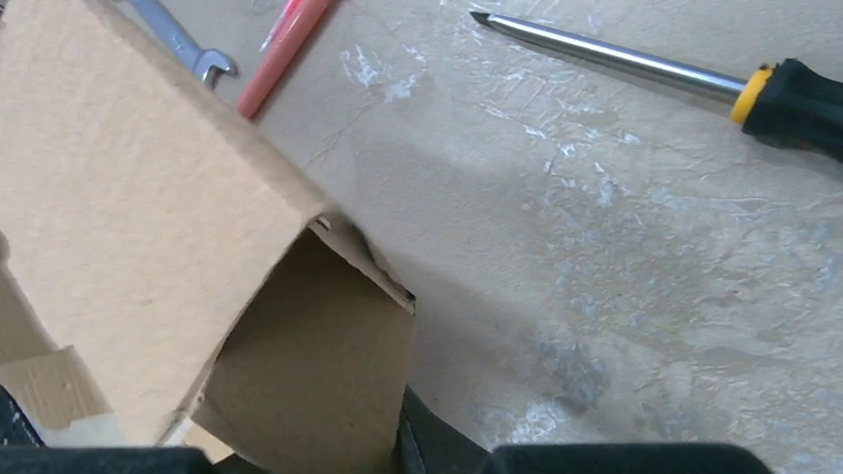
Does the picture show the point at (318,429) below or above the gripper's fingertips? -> below
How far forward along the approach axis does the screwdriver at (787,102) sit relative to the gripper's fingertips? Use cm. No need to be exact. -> 4 centimeters
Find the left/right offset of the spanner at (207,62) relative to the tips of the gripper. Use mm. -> 88 millimeters to the left
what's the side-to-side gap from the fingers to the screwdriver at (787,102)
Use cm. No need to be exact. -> 11 centimeters to the right
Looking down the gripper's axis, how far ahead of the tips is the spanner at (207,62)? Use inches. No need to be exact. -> 8 inches
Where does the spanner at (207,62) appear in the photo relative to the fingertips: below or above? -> above
